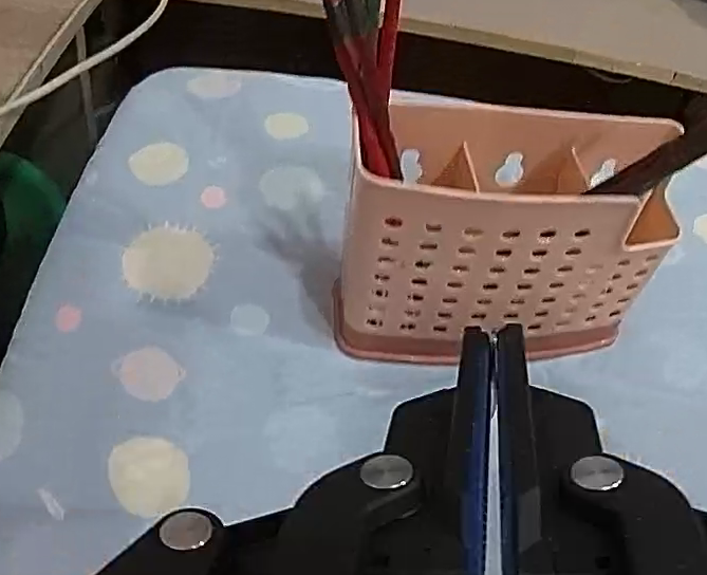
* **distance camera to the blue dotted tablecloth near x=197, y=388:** 0.364 m
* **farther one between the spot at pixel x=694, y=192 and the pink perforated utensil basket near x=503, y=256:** the spot at pixel x=694, y=192
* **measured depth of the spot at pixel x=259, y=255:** 0.426 m
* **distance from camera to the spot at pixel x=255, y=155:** 0.479 m
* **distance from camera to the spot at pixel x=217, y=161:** 0.473 m
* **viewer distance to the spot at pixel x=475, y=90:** 0.667 m
